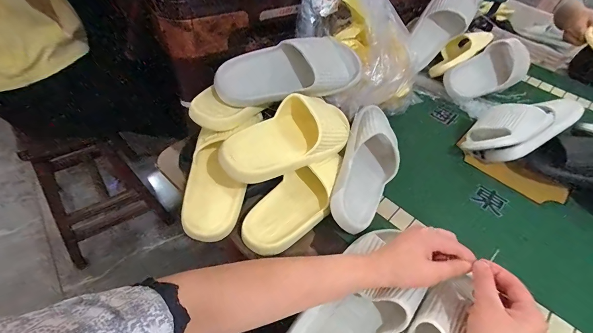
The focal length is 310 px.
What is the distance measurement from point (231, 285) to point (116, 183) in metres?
1.07

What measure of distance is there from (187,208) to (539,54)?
5.969 feet

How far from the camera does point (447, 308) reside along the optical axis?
0.38 metres

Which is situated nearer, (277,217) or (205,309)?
(205,309)

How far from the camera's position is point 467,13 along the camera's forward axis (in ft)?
2.74

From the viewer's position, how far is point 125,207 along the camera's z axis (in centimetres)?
96.4

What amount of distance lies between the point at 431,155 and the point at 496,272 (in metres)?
0.32

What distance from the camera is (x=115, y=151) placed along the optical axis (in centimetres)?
109.6

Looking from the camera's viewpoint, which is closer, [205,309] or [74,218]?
[205,309]

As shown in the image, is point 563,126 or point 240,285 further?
point 563,126

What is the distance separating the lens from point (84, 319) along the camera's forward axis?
0.25m

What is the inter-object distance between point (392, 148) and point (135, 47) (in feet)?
1.86

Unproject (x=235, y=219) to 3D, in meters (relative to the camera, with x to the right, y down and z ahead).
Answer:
(-0.096, 0.084, 0.483)

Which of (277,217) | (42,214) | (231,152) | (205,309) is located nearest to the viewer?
(205,309)

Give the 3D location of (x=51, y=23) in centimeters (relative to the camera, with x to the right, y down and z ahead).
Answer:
(-48.6, -28.4, 61.1)

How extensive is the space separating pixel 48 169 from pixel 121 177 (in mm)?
232

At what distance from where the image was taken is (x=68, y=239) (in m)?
0.95

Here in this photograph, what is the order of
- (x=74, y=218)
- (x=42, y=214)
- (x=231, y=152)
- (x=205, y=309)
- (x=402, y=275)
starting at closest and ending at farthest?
(x=205, y=309) → (x=402, y=275) → (x=231, y=152) → (x=74, y=218) → (x=42, y=214)

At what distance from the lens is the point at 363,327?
39.9 centimetres

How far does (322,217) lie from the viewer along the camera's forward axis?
51.1cm

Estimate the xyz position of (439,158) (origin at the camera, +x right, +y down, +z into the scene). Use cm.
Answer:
(30.7, -1.7, 66.0)

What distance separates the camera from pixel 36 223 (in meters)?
1.05

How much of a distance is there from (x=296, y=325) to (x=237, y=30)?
0.52 meters
